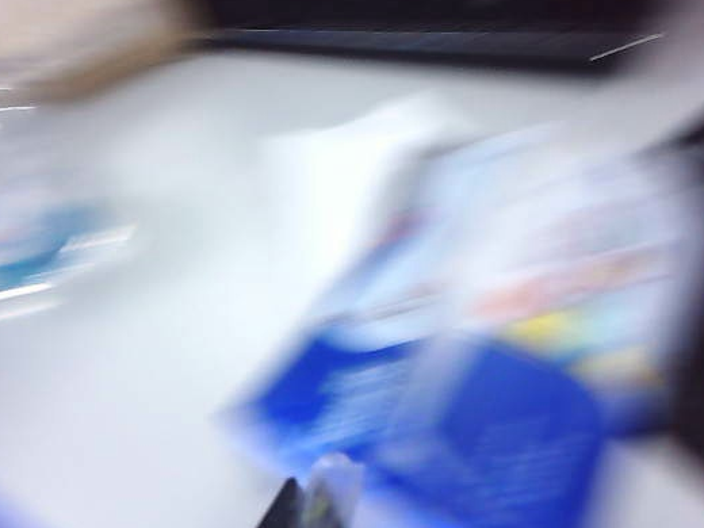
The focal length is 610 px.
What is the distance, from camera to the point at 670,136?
314mm

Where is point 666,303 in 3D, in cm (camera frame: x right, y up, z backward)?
(12.3, -1.6, -24.0)

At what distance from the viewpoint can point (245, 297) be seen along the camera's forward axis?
0.29 m

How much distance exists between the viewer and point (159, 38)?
1.691ft

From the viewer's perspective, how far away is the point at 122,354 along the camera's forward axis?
28.3cm

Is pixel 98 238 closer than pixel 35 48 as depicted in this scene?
Yes

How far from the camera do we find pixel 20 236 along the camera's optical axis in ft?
1.02

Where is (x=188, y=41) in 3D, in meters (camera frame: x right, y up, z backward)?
(-0.139, 0.190, -0.524)

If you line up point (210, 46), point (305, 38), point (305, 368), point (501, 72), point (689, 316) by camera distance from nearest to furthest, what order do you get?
1. point (305, 368)
2. point (689, 316)
3. point (501, 72)
4. point (305, 38)
5. point (210, 46)

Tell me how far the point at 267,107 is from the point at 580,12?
209 mm

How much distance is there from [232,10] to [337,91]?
0.13 m

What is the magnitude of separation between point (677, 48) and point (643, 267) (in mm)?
193

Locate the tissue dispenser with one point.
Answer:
(504, 359)

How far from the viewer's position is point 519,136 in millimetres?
342

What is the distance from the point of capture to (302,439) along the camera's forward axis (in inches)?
6.80

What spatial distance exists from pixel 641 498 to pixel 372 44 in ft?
1.06

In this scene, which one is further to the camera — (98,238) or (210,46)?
(210,46)

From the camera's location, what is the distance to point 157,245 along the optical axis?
0.34 m
